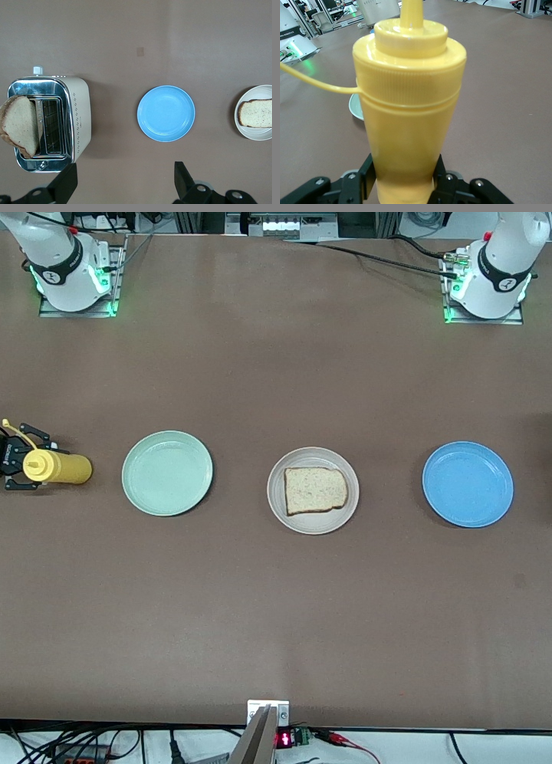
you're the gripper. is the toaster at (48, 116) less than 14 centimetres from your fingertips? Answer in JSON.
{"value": false}
